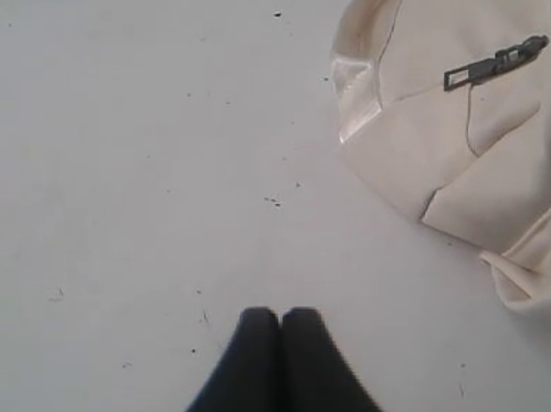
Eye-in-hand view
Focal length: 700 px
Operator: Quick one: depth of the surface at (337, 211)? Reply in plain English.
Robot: From where the picture was taken, the surface at (337, 211) is about 0.320m away.
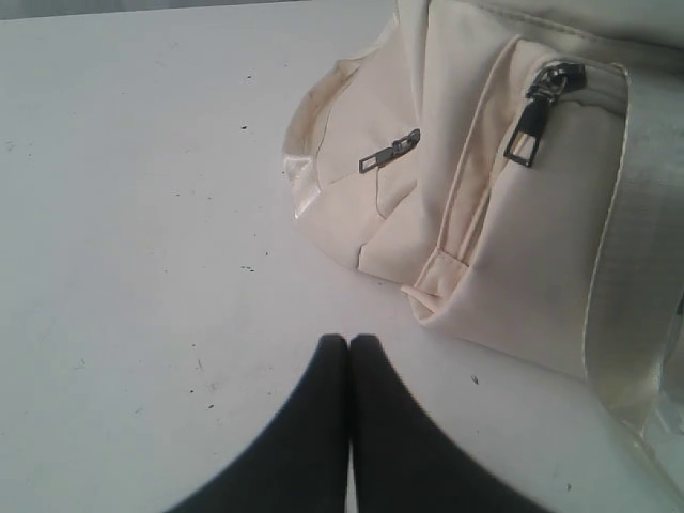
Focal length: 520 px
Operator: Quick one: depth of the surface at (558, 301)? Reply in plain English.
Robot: From where the picture was taken, the surface at (558, 301) is about 0.212m away.
